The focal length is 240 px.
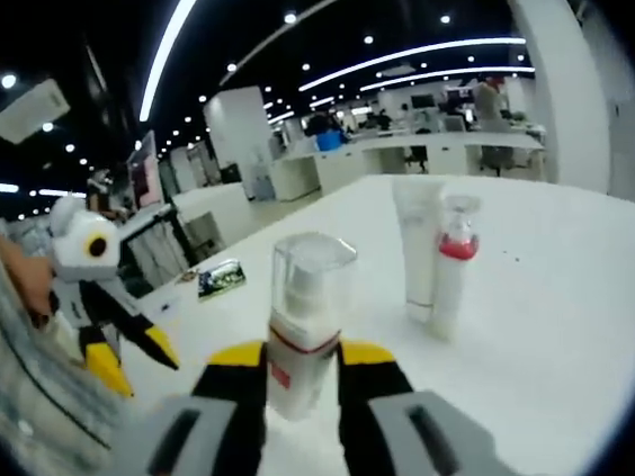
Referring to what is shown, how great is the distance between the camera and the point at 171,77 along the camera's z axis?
8.725 ft

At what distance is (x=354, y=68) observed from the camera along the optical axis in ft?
14.180

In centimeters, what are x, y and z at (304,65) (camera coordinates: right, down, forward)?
(-21.1, -365.0, 402.5)

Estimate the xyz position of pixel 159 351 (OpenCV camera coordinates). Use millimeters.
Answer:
(-142, 105, 161)

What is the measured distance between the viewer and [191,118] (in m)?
4.501

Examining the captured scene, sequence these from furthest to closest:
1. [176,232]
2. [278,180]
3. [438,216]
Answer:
1. [278,180]
2. [176,232]
3. [438,216]

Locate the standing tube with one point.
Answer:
(417, 239)

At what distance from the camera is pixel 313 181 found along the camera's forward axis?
4.055 meters

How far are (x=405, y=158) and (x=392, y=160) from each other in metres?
0.375

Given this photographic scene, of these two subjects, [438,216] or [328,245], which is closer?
[328,245]

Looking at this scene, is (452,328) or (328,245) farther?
(452,328)

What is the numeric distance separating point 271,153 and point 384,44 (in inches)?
131.22

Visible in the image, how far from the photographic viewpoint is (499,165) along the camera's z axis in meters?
2.223

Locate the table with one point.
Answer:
[551, 306]

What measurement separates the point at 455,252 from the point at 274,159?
4017 millimetres

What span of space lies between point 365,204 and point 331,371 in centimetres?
58.9

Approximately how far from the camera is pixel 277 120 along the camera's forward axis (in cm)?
523.0

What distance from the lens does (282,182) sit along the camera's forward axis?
3.821m

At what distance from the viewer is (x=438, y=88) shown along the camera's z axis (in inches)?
168.24
